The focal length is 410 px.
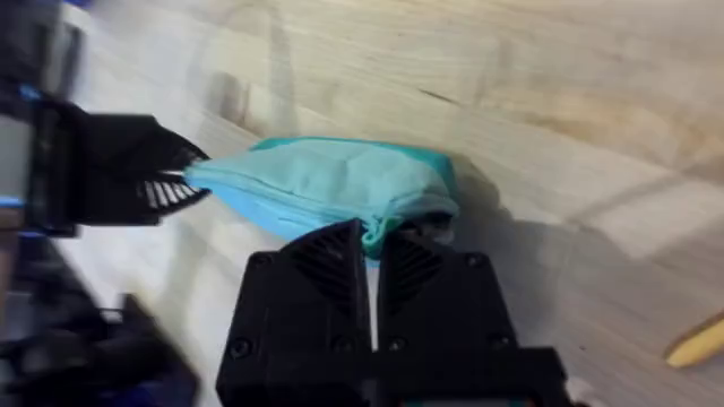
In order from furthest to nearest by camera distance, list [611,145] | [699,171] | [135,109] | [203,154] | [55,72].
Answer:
[55,72], [135,109], [203,154], [611,145], [699,171]

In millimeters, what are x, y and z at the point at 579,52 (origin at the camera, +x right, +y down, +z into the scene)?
(123, -84, 240)

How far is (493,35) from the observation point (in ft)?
0.889

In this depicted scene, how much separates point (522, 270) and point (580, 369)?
64 mm

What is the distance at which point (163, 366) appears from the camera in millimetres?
502

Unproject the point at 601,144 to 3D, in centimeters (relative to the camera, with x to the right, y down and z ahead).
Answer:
(13.3, -3.0, 23.5)

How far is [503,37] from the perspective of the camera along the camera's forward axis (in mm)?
267

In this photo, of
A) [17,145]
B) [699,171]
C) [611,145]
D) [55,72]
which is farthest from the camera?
[55,72]

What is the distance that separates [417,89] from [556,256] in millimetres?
149

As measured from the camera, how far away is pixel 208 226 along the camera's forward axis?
46.9 centimetres

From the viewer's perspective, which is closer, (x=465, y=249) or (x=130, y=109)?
(x=465, y=249)

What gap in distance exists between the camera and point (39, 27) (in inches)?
27.60

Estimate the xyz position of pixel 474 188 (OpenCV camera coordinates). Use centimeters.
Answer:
(7.3, -0.6, 28.1)

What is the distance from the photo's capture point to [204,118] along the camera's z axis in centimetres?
47.8

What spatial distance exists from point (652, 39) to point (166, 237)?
523 mm

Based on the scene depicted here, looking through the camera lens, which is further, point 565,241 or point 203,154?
point 203,154

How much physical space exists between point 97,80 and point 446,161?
639 mm

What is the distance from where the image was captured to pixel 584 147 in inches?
9.45

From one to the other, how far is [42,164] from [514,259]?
32.9cm

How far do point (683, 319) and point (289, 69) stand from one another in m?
0.350

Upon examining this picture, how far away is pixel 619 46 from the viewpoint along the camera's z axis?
0.228m

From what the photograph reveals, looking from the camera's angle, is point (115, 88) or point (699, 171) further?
point (115, 88)

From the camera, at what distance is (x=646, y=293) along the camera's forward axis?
22.4 centimetres
